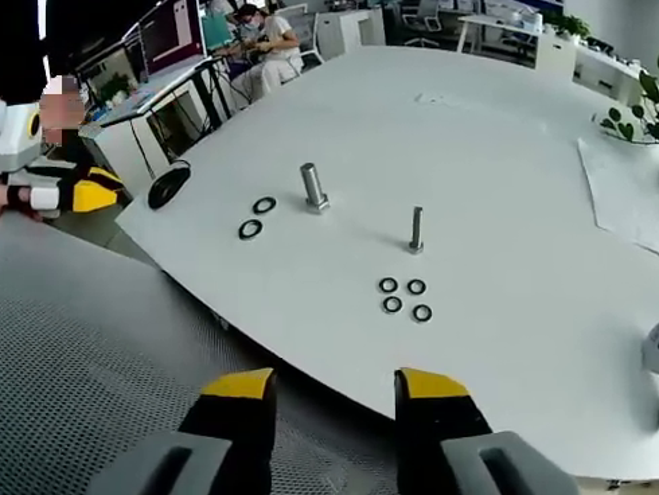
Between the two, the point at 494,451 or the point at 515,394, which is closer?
the point at 494,451

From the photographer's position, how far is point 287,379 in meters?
0.264

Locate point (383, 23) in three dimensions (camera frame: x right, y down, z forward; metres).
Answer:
(0.757, -3.085, 2.963)

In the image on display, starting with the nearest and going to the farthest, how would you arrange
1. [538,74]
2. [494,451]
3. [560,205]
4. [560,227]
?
[494,451], [560,227], [560,205], [538,74]

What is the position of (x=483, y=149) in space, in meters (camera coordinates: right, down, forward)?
(0.259, -0.163, 0.407)

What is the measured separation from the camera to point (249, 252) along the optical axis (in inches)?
13.96

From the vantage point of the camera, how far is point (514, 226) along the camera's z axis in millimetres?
300

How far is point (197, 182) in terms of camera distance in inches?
19.70

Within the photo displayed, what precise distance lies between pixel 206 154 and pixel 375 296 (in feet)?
1.669

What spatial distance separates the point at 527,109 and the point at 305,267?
2.046ft

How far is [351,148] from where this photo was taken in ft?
1.519

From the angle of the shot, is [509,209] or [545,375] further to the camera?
[509,209]

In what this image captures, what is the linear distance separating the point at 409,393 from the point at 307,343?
0.619 ft

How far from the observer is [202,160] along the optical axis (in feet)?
1.834

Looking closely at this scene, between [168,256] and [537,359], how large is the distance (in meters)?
0.486

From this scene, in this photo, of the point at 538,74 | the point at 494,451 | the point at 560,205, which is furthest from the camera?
the point at 538,74

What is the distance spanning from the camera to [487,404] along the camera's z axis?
7.51 inches

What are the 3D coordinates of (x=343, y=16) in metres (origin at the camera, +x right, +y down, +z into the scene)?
(0.178, -2.809, 2.614)

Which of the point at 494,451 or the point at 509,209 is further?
the point at 509,209

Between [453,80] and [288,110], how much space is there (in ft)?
1.518

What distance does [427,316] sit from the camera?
25.7cm

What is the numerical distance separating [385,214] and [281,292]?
159 mm

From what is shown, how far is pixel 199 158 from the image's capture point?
0.572 meters
